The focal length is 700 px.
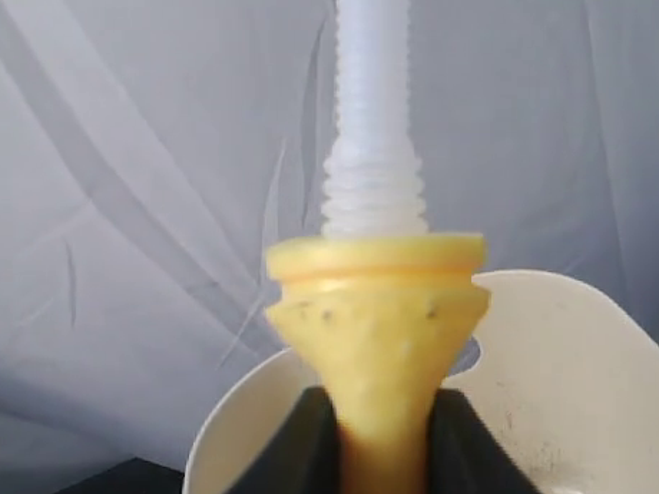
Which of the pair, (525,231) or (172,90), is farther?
(525,231)

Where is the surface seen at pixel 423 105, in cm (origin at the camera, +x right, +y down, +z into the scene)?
(5.7, -8.5, 42.2)

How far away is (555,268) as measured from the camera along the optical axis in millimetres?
514

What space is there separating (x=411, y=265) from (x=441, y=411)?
0.02m

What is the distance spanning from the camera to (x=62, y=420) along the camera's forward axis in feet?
1.93

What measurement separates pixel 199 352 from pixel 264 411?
0.707 feet

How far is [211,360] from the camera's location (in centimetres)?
51.3

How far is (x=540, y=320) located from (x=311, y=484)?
23.3 cm

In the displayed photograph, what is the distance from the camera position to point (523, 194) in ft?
1.55

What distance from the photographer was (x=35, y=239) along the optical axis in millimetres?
437

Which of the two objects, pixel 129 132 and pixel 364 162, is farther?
pixel 129 132

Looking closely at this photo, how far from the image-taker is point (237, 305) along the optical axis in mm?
483

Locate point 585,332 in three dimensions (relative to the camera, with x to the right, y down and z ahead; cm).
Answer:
(10.4, 3.5, 28.0)

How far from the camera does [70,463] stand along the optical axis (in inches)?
28.59

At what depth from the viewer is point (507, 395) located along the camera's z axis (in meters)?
0.33

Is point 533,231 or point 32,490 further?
point 32,490

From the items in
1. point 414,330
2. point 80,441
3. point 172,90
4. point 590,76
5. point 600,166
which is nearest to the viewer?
point 414,330

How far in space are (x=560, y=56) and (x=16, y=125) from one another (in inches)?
12.31

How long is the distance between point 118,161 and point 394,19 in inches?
12.90

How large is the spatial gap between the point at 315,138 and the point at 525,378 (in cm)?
18.6

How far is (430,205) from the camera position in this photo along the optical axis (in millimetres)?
461

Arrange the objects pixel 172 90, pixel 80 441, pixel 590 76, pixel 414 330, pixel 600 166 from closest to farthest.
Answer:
pixel 414 330 → pixel 172 90 → pixel 590 76 → pixel 600 166 → pixel 80 441

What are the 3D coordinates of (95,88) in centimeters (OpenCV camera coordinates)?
(-12.3, -8.4, 38.5)
